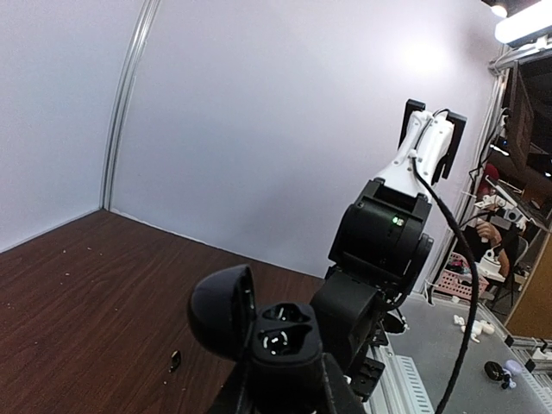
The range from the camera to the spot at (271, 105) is 708 millimeters.
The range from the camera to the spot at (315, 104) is 700 millimeters.
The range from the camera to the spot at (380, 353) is 489 millimeters.
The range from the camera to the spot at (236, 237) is 797 millimeters.
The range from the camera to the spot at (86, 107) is 586 millimeters.
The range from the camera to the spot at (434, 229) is 756 millimeters.
